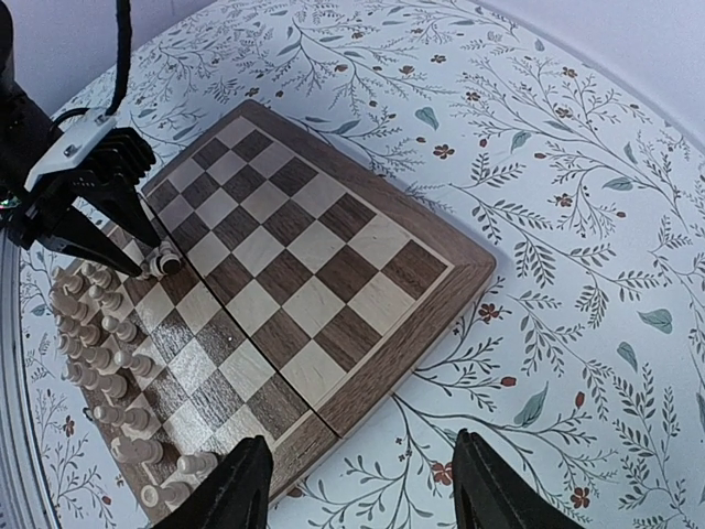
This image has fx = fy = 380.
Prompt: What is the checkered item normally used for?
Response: It is normally used for playing games such as chess.

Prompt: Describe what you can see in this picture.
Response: A wooden chessboard lies on a white surface patterned with leafy branches and small reddish flowers, with light wooden pieces crowded along one side of it. On the left, a black robotic gripper reaches down to a piece on the board. Two dark ridged fingertips show at the bottom edge of the photo.

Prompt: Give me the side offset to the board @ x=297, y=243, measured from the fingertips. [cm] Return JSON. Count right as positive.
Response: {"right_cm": -3.9}

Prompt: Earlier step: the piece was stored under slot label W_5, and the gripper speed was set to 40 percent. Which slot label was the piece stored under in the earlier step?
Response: The piece was stored under slot label W_5.

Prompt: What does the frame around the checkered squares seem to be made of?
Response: It seems to be made of brown wood.

